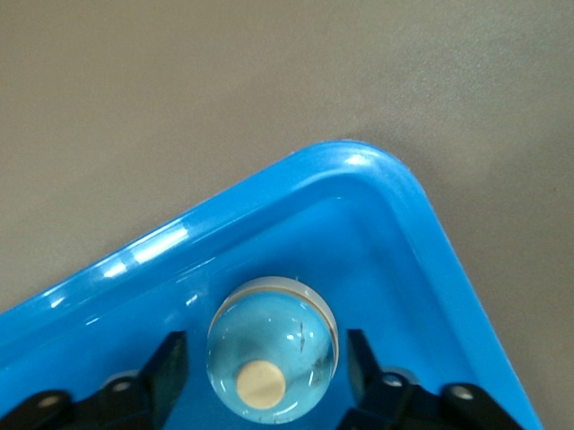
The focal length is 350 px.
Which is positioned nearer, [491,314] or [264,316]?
[264,316]

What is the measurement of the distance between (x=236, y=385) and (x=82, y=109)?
0.509 ft

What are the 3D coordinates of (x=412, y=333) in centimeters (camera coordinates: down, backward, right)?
(5.8, -17.1, 6.1)

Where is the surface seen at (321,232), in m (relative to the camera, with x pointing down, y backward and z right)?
(0.008, -0.170, 0.016)

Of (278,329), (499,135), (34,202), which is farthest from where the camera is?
(34,202)

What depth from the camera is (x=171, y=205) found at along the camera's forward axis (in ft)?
0.586

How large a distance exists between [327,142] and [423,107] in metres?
0.059

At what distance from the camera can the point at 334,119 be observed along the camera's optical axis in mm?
167

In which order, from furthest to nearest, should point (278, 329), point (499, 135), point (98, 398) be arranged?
point (499, 135) > point (278, 329) > point (98, 398)

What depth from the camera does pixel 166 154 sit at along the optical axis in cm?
17.6

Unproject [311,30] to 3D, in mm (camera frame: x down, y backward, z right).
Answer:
(-88, -164, 11)

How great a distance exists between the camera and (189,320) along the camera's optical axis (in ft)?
0.596

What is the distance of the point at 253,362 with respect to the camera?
0.442 ft

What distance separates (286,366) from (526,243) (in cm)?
12.7

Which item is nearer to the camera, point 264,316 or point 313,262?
point 264,316

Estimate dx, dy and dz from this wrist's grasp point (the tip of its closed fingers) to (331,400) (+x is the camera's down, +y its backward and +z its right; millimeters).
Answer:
(36, -15, 33)

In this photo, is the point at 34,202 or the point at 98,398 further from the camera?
the point at 34,202

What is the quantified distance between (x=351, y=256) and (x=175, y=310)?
9.5 centimetres

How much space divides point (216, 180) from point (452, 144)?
11.6 centimetres

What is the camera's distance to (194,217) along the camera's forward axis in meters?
0.144

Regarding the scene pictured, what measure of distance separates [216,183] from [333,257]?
69mm

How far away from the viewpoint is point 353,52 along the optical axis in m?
0.163

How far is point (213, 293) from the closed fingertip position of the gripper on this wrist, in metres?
0.038

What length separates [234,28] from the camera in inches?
6.59

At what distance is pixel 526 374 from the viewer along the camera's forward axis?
171 millimetres

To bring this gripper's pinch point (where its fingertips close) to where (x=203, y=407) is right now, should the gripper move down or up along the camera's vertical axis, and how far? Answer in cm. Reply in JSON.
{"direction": "down", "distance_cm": 4.3}

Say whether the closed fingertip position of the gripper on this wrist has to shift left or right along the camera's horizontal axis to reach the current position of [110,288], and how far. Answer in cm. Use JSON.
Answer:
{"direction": "left", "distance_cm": 6.8}
